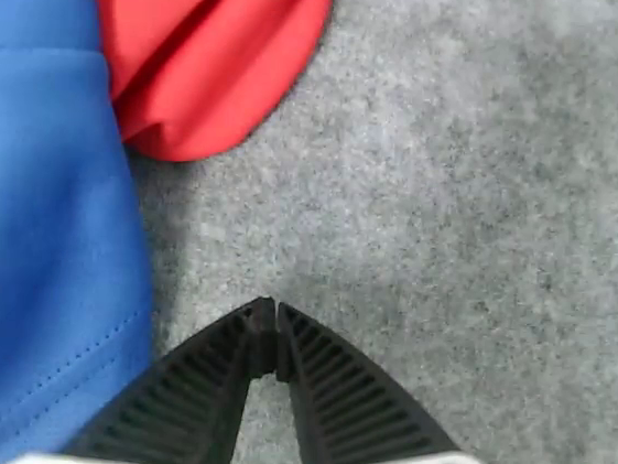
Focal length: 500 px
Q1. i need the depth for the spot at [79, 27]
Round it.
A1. The distance from the camera to the spot at [79, 27] comes out to 10 centimeters.

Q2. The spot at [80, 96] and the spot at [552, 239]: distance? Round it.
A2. Straight-line distance, the spot at [80, 96] to the spot at [552, 239]: 13 centimeters.

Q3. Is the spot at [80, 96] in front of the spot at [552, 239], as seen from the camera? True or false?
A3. true

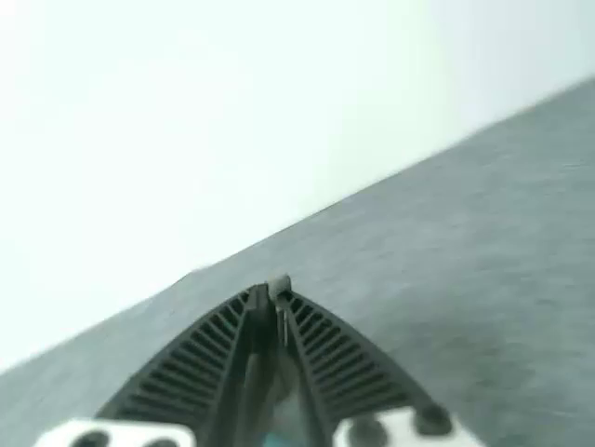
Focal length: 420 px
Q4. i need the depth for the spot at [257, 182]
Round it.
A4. The distance from the camera to the spot at [257, 182] comes out to 52 centimeters.

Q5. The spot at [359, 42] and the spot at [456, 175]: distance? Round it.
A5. Straight-line distance, the spot at [359, 42] to the spot at [456, 175]: 19 centimeters.

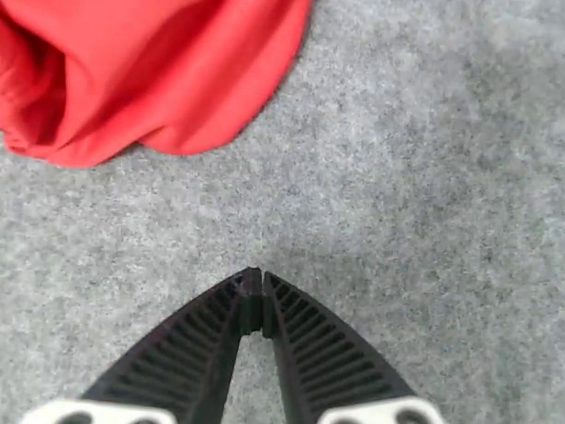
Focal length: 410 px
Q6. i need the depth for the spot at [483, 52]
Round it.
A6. The distance from the camera to the spot at [483, 52] comes out to 15 centimeters.

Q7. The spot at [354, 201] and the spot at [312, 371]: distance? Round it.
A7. Straight-line distance, the spot at [354, 201] to the spot at [312, 371]: 7 centimeters.

